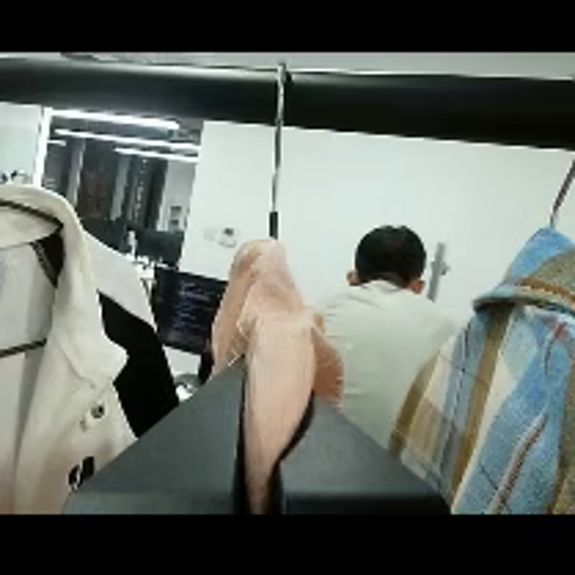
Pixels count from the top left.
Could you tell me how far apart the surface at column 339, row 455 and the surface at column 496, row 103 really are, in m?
about 0.253 m

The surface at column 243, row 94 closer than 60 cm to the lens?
yes

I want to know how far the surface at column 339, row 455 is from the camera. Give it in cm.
about 11.2 cm

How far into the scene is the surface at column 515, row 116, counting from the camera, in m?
about 0.315 m

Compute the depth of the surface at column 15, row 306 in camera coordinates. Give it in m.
about 0.418 m

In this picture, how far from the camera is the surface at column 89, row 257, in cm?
about 45.4 cm

